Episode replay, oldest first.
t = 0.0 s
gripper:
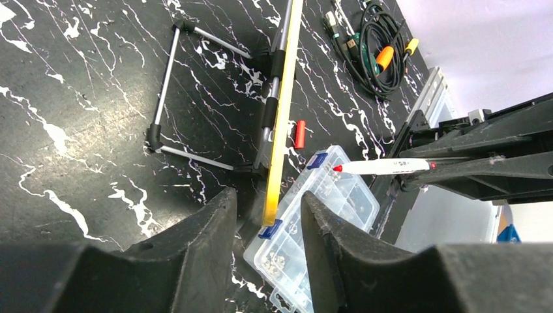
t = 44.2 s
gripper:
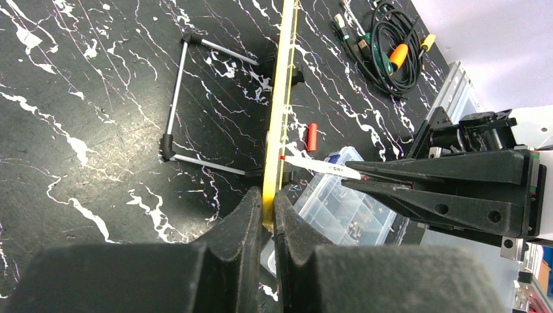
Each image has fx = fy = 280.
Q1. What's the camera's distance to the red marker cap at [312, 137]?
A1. 16.0 inches

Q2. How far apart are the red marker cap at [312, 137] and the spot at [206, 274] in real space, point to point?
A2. 14.9 inches

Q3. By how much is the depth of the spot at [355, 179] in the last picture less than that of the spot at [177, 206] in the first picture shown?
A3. 1.9 inches

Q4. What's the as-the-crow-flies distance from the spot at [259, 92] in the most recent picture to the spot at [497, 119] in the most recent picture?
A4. 15.2 inches

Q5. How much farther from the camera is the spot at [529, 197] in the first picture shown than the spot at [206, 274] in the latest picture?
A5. 6.5 inches

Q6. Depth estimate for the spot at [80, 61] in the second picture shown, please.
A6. 10.7 inches

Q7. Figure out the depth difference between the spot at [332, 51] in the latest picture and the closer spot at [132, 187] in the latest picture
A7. 7.5 inches

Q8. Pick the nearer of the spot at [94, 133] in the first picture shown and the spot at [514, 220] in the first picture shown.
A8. the spot at [94, 133] in the first picture shown

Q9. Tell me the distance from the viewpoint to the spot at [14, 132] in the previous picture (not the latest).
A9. 8.8 inches

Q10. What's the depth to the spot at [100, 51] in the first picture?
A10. 10.6 inches

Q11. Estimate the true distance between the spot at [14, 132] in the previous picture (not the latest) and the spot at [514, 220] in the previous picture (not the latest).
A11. 124.0 inches

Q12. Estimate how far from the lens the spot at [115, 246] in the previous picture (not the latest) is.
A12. 10.1 inches

